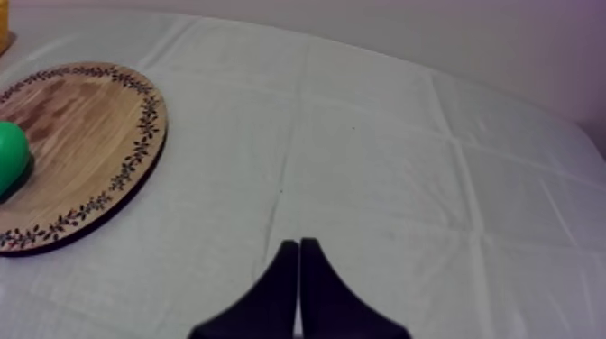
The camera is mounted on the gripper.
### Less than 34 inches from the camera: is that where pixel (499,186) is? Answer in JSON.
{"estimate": true}

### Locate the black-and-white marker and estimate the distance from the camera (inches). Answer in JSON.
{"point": null, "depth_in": null}

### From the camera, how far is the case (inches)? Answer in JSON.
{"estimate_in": null}

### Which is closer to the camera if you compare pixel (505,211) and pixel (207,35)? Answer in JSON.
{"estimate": "pixel (505,211)"}

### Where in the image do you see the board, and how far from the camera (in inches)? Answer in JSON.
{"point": [99, 144], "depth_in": 12.7}

